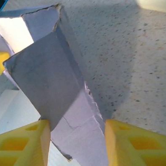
Within 3.3 cm, is the end effector aimed at the box at 62,91? Answer yes or no.
Answer:
Yes.
Estimate the camera's range to the box at 62,91.
Answer:
9.0 cm.
